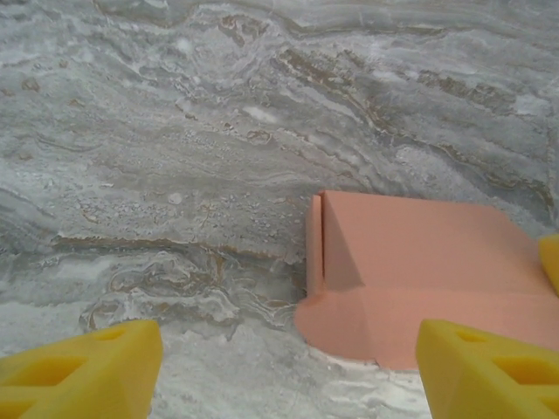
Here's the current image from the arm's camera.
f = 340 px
Spatially speaking, is the narrow strip at column 314, row 244 on the right-hand side of the gripper? Yes or no?
Yes.

Would moving right or moving left take the gripper away from the box at column 419, row 270?
Left.

